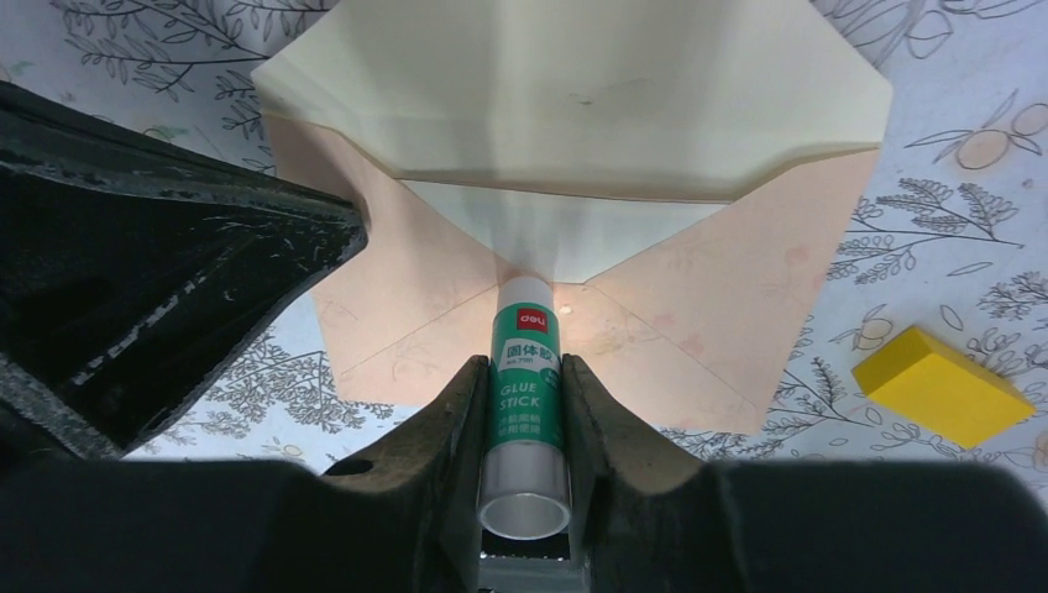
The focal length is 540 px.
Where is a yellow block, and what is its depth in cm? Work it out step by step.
Location: (943, 387)
Endpoints: (922, 426), (965, 356)
Apparent size = √((965 - 922)² + (426 - 356)²) = 82 px
True size ≈ 2.8 cm
Distance from the camera = focal length · true size / apparent size = 540 · 2.8 / 82 = 18.4 cm
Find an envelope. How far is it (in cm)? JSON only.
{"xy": [742, 310], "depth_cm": 17.1}
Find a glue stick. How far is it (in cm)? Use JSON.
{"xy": [529, 414], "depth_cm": 12.1}
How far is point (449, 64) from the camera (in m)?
0.132
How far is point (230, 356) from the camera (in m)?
0.129
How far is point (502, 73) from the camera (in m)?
0.132
